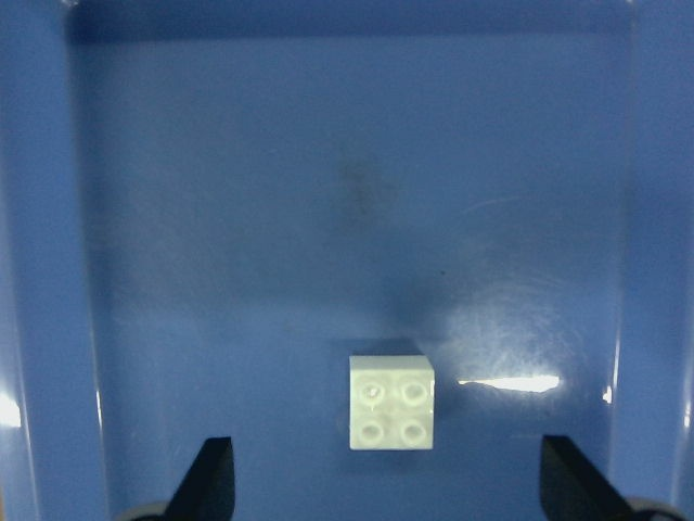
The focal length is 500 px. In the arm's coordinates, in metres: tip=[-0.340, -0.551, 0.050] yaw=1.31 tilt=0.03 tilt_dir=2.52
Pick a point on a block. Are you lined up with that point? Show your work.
Block: pixel (392, 388)
Spot straight below the gripper: (380, 398)
Error right in the image ≈ 0.004 m
Error up in the image ≈ 0.004 m
Image right, in the arm's axes = (cos(yaw), sin(yaw)) = (cos(1.31), sin(1.31)) = (0.258, 0.966)
Image up, in the arm's axes = (-sin(yaw), cos(yaw)) = (-0.966, 0.258)
Move = error right * image right + error up * image up = 0.004 * (0.258, 0.966) + 0.004 * (-0.966, 0.258) = (-0.003, 0.005) m
New position = tip + move = (-0.340, -0.551) + (-0.003, 0.005) = (-0.343, -0.546) m
Distance to move = sqrt((-0.003)^2 + 0.005^2) = 0.006 m
Lined up (within 0.02 m)? 0.006 < 0.02, so yes
